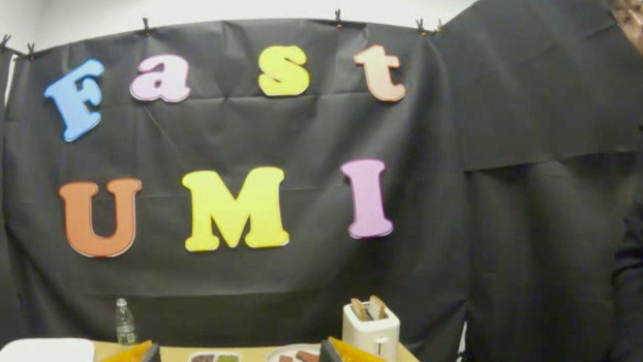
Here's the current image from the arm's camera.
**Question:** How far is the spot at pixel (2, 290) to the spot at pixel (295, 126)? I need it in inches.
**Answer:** 49.8 inches

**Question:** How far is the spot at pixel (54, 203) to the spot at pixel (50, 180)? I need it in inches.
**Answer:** 3.9 inches

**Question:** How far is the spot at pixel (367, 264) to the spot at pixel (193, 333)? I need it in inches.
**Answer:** 26.8 inches

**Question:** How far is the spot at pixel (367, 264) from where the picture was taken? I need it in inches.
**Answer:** 45.9 inches, roughly.

